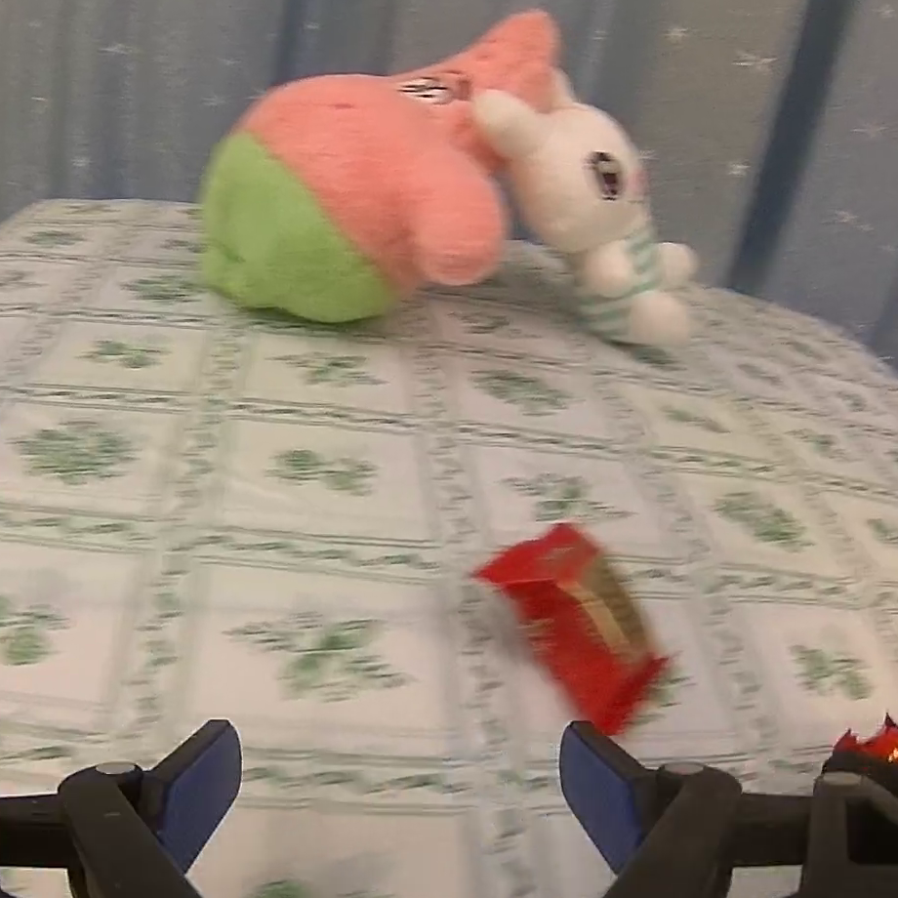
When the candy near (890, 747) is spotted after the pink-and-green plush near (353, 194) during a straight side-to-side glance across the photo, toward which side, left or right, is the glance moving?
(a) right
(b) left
(a)
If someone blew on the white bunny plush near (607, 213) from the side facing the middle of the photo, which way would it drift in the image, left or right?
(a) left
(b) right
(b)
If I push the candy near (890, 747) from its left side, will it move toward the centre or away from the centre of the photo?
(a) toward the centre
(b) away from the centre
(b)
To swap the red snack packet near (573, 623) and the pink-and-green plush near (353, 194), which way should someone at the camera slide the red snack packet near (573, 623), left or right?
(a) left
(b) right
(a)
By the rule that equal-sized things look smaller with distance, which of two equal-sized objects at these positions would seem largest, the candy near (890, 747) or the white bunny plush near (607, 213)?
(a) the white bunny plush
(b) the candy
(b)
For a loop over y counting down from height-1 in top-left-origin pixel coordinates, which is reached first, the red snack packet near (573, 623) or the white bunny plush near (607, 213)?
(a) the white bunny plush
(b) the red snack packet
(b)
